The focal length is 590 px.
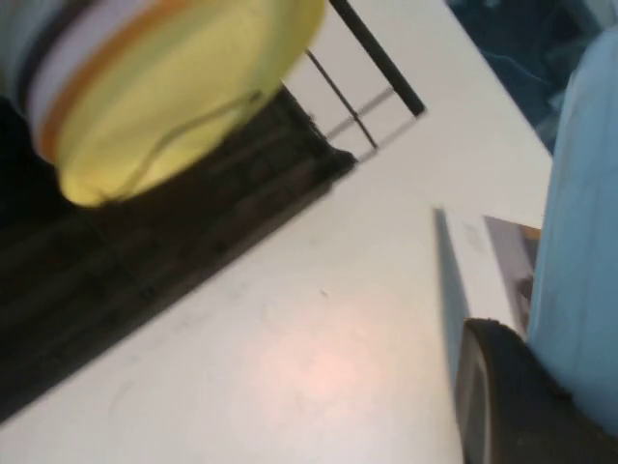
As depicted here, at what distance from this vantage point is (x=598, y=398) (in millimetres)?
90

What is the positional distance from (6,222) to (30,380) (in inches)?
4.22

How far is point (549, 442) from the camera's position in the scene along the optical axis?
69mm

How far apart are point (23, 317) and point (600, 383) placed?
1.166 ft

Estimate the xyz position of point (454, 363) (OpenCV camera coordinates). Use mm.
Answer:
(128, 113, 529)

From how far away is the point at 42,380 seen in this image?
35.7 centimetres

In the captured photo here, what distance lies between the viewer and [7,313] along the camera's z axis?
0.362 meters

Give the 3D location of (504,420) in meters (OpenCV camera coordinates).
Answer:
(0.024, 0.023, 0.075)

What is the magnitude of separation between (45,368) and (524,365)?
33.4cm

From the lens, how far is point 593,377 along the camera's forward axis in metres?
0.091

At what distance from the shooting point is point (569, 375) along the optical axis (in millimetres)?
98

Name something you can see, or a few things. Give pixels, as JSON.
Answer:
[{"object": "yellow plate", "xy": [184, 77]}, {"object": "black rack", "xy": [145, 261]}]

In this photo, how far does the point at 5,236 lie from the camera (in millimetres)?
386

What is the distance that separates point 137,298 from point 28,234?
0.082m

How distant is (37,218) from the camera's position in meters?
0.399
